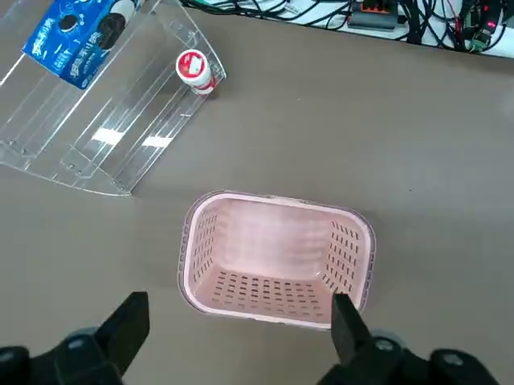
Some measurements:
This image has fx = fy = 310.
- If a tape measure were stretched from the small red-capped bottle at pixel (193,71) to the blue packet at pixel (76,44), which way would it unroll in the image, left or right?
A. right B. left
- B.
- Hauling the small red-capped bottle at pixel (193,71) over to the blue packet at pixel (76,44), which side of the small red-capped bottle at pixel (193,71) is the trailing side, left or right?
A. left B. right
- B.
